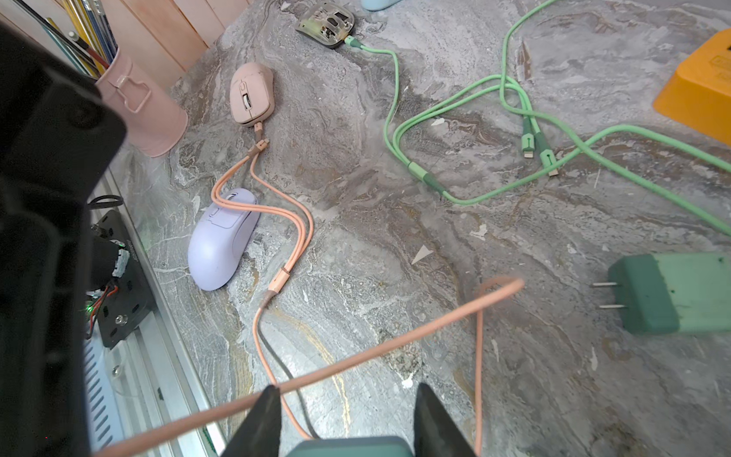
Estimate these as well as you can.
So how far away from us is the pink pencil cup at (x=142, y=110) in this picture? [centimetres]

39.2 cm

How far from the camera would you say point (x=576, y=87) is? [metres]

0.269 m

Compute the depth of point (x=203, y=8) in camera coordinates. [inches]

21.4 in

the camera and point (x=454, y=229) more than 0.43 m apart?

No

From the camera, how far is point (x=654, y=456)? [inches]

6.5 in

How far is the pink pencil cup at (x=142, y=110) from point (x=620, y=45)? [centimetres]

54.8 cm

